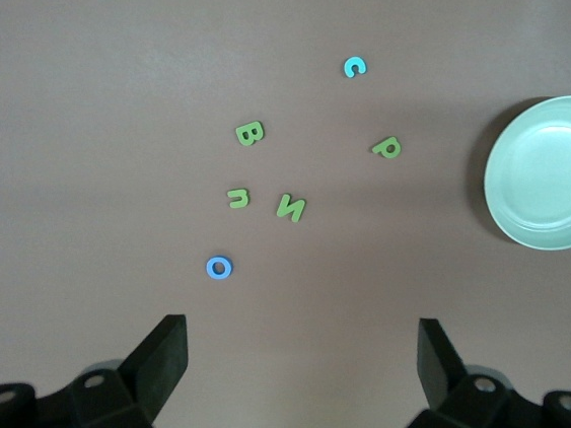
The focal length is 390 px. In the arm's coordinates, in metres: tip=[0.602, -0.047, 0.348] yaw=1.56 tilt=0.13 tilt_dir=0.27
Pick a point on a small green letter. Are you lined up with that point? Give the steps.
Small green letter: pixel (251, 133)
Where the gripper would land: (309, 181)
Error right in the picture: about -0.071 m
Error up in the picture: about 0.063 m
Picture right, in the arm's axes = (cos(yaw), sin(yaw)) = (cos(1.56), sin(1.56)) = (0.011, 1.000)
Picture up, in the arm's axes = (-sin(yaw), cos(yaw)) = (-1.000, 0.011)
Move = error right * picture right + error up * picture up = -0.071 * (0.011, 1.000) + 0.063 * (-1.000, 0.011) = (-0.064, -0.070) m
Target = tip + move = (0.602, -0.047) + (-0.064, -0.070) = (0.538, -0.117) m
Length of the move = sqrt((-0.064)^2 + (-0.070)^2) = 0.095 m
Lined up (within 0.02 m)? 0.095 >= 0.02, so no
